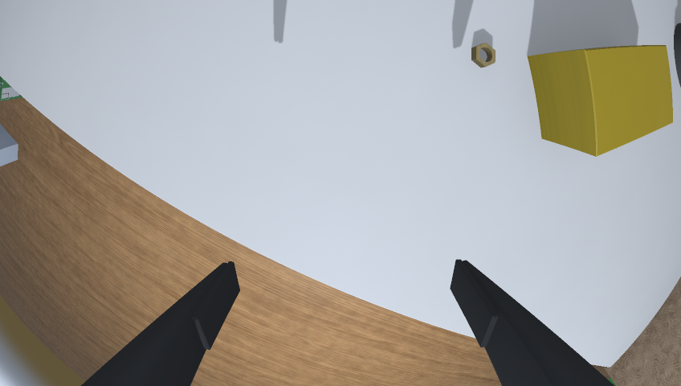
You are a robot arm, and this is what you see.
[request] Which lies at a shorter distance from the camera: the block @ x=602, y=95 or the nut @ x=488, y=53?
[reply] block
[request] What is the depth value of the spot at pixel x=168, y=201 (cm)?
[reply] 16.9
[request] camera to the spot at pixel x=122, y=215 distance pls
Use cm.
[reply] 105.1
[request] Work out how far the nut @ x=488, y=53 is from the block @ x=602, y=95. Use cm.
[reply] 7.0
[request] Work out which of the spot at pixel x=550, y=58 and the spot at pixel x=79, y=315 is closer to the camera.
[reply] spot at pixel x=550, y=58
